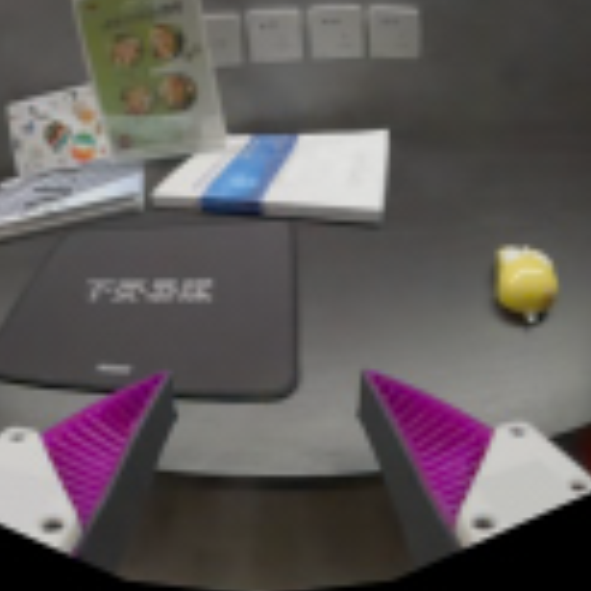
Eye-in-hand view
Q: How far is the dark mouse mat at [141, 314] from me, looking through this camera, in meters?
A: Roughly 0.370 meters.
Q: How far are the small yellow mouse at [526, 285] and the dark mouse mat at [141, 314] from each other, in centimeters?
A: Roughly 35.0 centimeters.
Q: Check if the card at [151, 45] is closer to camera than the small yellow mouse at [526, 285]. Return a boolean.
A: False
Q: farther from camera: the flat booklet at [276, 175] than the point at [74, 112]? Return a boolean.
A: False
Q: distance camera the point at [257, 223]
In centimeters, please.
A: Roughly 48.7 centimeters.
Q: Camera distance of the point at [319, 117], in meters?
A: Roughly 0.691 meters.
